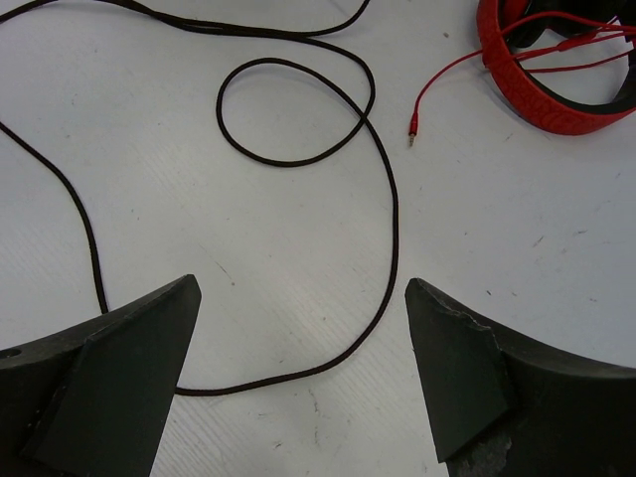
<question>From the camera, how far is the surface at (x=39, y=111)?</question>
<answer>~31.8 centimetres.</answer>
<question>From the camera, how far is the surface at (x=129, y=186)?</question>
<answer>~30.6 centimetres.</answer>
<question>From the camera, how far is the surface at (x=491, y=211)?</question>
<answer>~33.5 centimetres.</answer>
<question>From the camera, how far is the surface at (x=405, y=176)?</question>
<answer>~33.7 centimetres.</answer>
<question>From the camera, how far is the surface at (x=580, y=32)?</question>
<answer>~39.6 centimetres.</answer>
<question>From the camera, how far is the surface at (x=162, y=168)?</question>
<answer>~31.4 centimetres.</answer>
